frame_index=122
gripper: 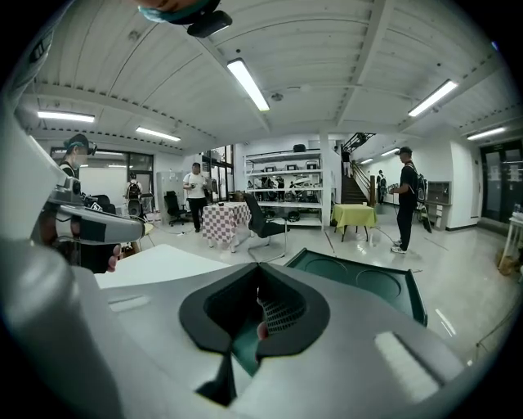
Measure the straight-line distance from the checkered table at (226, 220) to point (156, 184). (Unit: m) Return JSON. {"result_m": 3.93}
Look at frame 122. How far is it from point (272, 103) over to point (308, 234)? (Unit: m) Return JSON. {"result_m": 2.96}
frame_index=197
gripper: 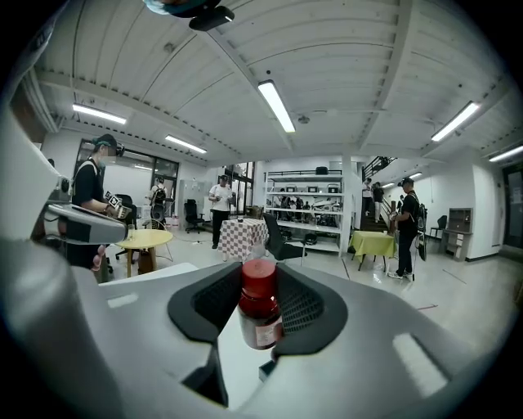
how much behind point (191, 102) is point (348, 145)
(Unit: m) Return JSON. {"result_m": 1.06}
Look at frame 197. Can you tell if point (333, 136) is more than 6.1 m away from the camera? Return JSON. {"result": false}
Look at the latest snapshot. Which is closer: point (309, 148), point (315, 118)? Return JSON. {"result": "point (315, 118)"}
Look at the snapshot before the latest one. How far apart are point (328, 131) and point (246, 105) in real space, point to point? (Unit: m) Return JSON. {"result_m": 2.24}
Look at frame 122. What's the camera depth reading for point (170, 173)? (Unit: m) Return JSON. {"result_m": 3.84}
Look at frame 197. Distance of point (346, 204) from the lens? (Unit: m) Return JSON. {"result_m": 2.72}
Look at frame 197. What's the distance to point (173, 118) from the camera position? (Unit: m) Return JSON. {"result_m": 2.06}
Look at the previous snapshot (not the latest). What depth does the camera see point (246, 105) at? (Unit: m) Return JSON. {"result_m": 2.27}
